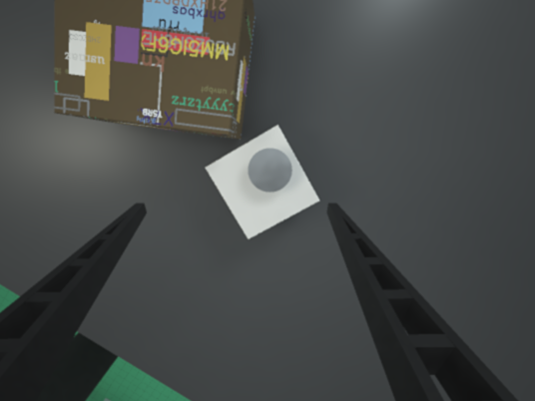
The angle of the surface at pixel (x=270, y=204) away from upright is 90 degrees.
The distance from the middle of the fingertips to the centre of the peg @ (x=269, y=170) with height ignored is 19 millimetres.
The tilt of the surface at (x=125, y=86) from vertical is 90 degrees.
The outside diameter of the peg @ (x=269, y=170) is 33 millimetres.
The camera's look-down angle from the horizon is 78 degrees.
